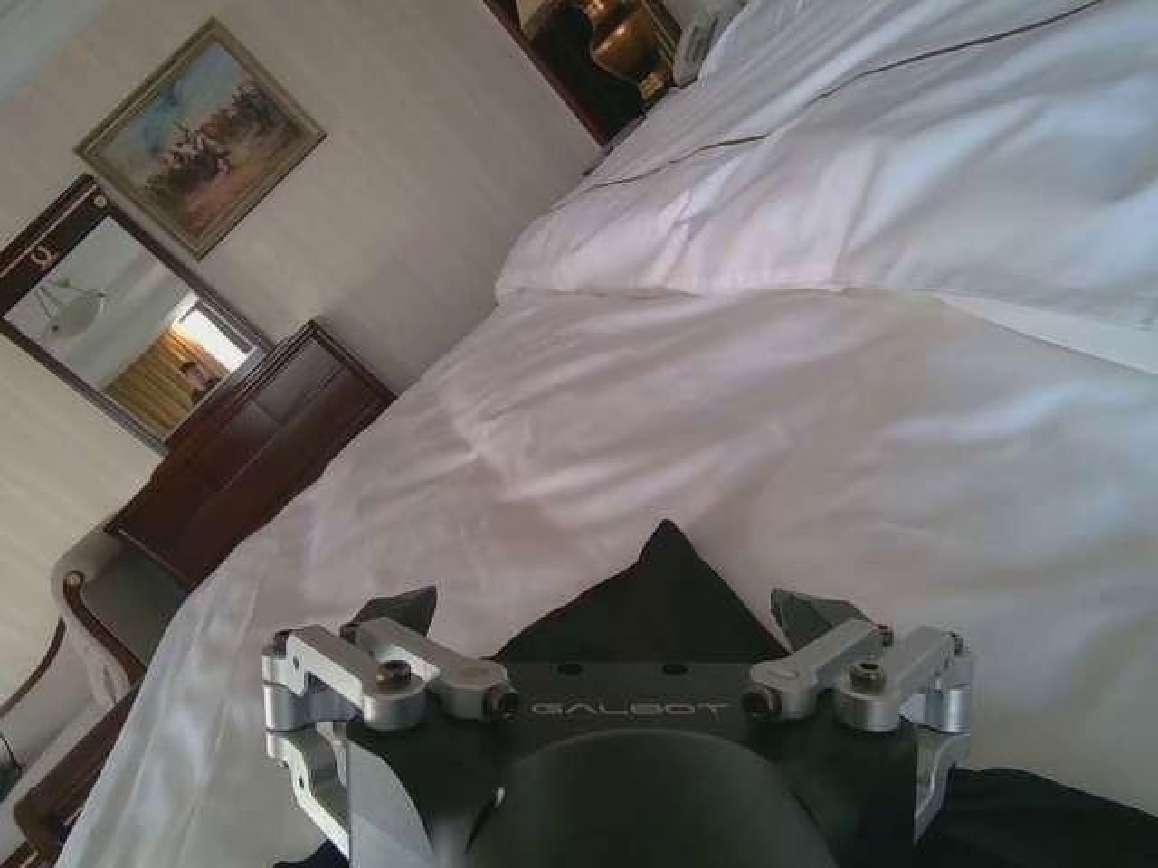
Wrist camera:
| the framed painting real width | 0.80 metres |
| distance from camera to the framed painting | 3.05 metres |
